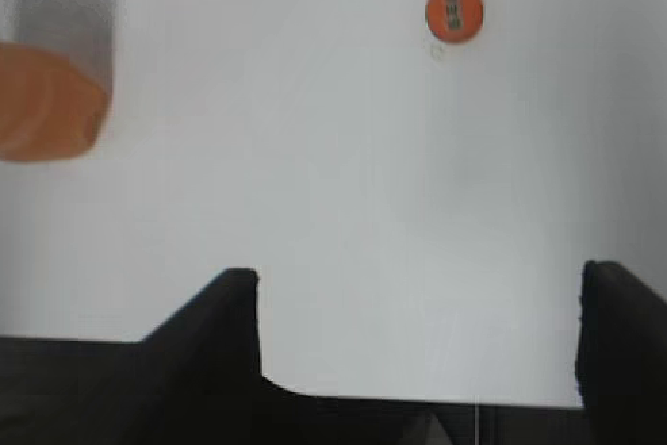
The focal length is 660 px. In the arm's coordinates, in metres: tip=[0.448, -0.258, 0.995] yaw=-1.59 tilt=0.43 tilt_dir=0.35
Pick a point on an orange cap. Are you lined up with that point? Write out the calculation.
Orange cap: pixel (456, 10)
Where the gripper would land: (480, 218)
Gap right in the image: about -0.011 m
Gap up in the image: about 0.097 m
Image right, in the arm's axes = (cos(yaw), sin(yaw)) = (cos(-1.59), sin(-1.59)) = (-0.019, -1.000)
Image up, in the arm's axes = (-sin(yaw), cos(yaw)) = (1.000, -0.019)
Move = gap right * image right + gap up * image up = -0.011 * (-0.019, -1.000) + 0.097 * (1.000, -0.019) = (0.097, 0.009) m
Target = tip + move = (0.448, -0.258) + (0.097, 0.009) = (0.545, -0.249) m
Distance to move = sqrt(0.097^2 + 0.009^2) = 0.097 m
Lined up (within 0.02 m)? 0.097 >= 0.02, so no
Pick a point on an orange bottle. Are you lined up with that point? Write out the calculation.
Orange bottle: pixel (48, 106)
Where the gripper would land: (480, 218)
Gap right in the image: about -0.195 m
Gap up in the image: about 0.052 m
Image right, in the arm's axes = (cos(yaw), sin(yaw)) = (cos(-1.59), sin(-1.59)) = (-0.019, -1.000)
Image up, in the arm's axes = (-sin(yaw), cos(yaw)) = (1.000, -0.019)
Move = gap right * image right + gap up * image up = -0.195 * (-0.019, -1.000) + 0.052 * (1.000, -0.019) = (0.056, 0.194) m
Target = tip + move = (0.448, -0.258) + (0.056, 0.194) = (0.504, -0.064) m
Distance to move = sqrt(0.056^2 + 0.194^2) = 0.202 m
Lined up (within 0.02 m)? 0.202 >= 0.02, so no
